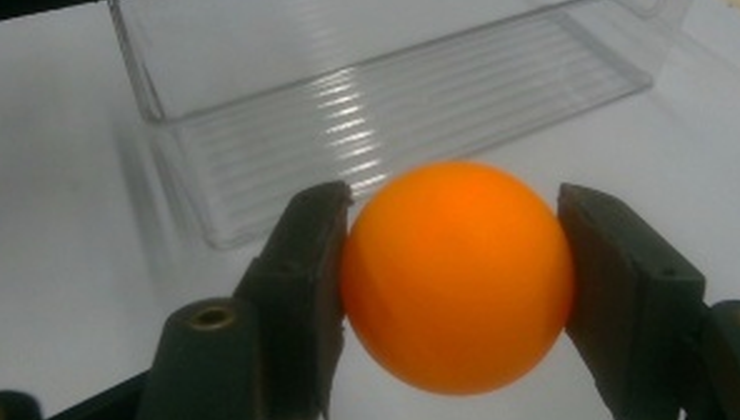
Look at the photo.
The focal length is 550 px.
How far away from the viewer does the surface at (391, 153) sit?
Approximately 238 mm
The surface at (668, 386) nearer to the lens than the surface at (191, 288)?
Yep
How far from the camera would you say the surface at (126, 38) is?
Approximately 206 mm
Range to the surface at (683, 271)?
Approximately 67 mm
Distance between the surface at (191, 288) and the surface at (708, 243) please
Approximately 218 mm
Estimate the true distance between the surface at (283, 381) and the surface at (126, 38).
Approximately 179 mm
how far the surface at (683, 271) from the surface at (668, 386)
Approximately 16 mm
